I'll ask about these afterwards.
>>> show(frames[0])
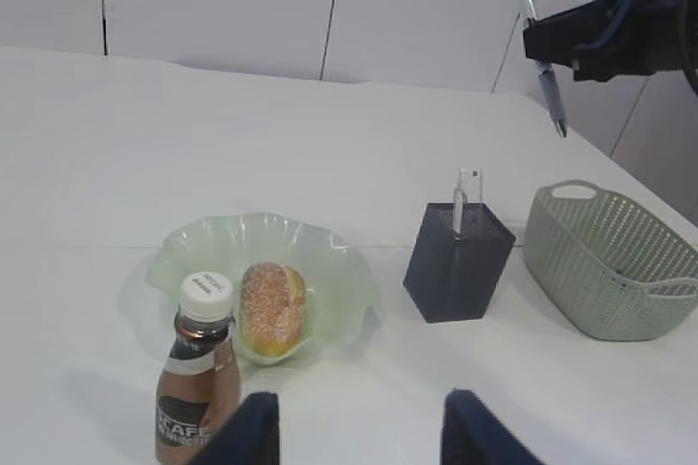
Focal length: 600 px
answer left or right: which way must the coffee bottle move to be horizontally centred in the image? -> right
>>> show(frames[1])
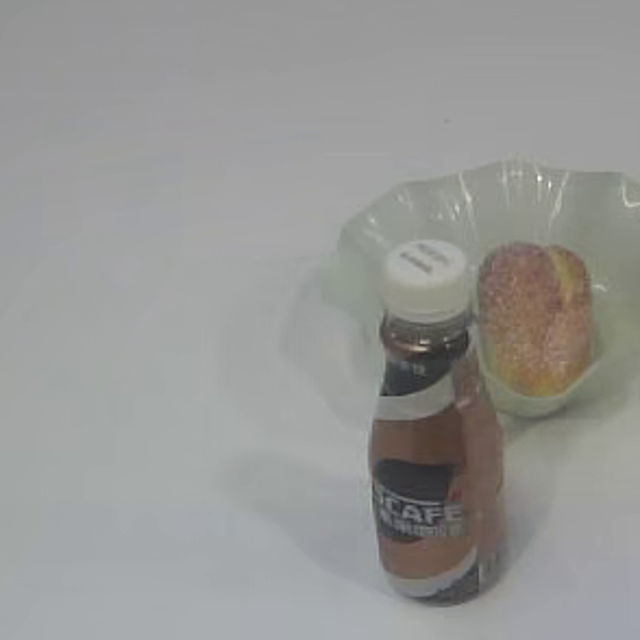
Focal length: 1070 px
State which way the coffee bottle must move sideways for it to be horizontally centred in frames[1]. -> left
